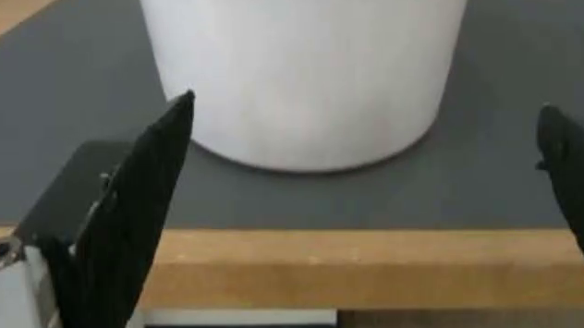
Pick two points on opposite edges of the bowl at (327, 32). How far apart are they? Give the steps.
Physical size ≈ 18.0 cm
Edges: (148, 32), (458, 32)
Apparent size = 458 − 148 = 310 px
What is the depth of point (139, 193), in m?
0.099
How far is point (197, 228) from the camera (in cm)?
22.3
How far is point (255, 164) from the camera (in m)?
0.259
